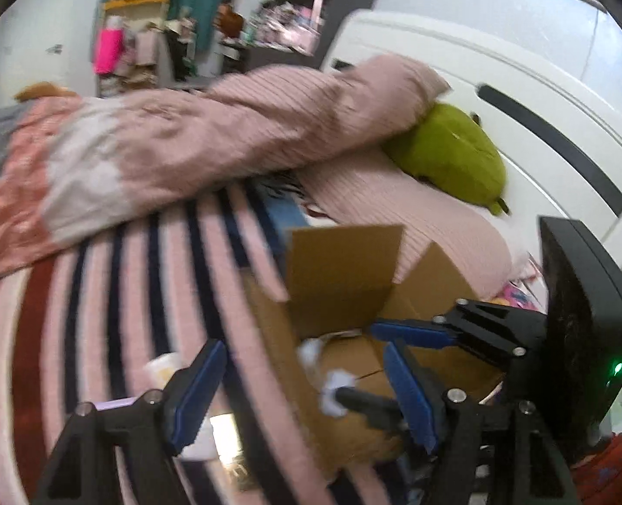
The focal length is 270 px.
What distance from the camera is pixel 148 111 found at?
40.7 centimetres

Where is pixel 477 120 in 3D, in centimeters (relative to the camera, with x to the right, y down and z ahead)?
(47.1, -38.4, 57.8)

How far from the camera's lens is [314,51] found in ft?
3.609

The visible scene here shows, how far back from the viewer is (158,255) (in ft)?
1.203

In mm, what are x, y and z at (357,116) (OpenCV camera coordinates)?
(93, -273, 479)

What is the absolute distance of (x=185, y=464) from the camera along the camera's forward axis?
0.600 ft

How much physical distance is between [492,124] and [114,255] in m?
0.922

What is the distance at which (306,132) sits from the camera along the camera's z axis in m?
0.436

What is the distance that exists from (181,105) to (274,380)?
0.483 m

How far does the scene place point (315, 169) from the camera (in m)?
0.568

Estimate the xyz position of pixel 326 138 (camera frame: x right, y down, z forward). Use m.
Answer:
(0.031, -0.227, 0.497)

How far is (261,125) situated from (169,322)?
0.347 m

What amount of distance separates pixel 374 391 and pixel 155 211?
1.552 ft

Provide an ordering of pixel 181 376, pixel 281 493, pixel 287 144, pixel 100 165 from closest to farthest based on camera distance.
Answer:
pixel 181 376
pixel 281 493
pixel 100 165
pixel 287 144

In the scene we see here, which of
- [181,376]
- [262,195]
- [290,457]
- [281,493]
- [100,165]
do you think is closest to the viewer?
[181,376]

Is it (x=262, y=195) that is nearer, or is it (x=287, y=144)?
(x=287, y=144)

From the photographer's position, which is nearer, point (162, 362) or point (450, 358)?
point (450, 358)

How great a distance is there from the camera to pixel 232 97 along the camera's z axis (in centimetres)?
42.2

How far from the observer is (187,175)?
391 mm

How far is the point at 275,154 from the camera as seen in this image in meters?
0.498

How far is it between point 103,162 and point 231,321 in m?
0.346

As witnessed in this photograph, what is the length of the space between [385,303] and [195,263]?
27.7cm

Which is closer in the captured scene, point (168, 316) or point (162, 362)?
point (162, 362)
